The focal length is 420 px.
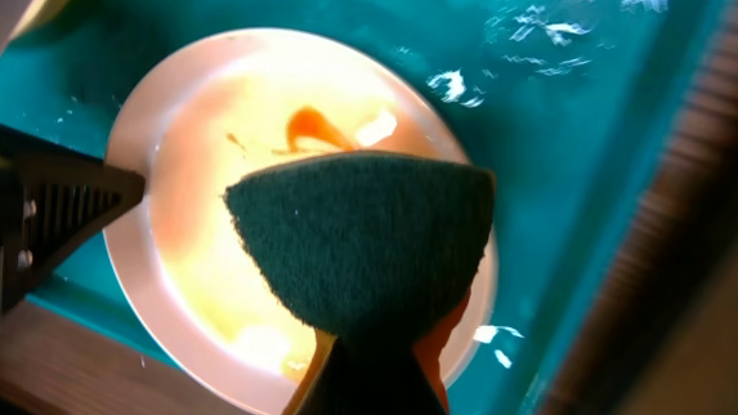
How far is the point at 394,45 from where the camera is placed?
166 mm

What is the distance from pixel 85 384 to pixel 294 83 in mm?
276

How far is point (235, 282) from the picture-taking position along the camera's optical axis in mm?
222

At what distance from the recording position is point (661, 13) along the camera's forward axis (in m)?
0.137

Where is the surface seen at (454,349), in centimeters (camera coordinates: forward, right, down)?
(19.0, 3.9, 6.5)

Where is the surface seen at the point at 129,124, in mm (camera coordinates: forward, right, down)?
(196, -113, -39)

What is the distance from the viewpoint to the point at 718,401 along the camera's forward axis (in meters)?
0.170

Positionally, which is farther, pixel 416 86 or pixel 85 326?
pixel 85 326

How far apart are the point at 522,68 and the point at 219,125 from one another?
135 mm

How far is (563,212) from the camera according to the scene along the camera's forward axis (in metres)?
0.165

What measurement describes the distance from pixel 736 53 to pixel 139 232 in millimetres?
264

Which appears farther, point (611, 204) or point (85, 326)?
point (85, 326)

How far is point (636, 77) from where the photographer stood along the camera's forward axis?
14.5 centimetres

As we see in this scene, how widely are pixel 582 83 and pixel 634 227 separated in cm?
5.9

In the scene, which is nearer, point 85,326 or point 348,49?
point 348,49

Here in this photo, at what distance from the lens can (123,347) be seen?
0.273 metres

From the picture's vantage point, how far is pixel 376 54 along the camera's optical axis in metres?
0.169

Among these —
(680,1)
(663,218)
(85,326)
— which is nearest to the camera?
(680,1)

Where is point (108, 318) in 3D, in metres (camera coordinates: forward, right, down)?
(0.255, -0.160, 0.069)

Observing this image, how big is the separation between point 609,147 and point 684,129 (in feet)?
0.079

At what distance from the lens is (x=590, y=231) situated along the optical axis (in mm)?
161

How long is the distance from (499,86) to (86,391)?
1.119 feet

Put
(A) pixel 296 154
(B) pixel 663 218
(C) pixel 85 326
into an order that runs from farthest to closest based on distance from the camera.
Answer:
(C) pixel 85 326 → (A) pixel 296 154 → (B) pixel 663 218
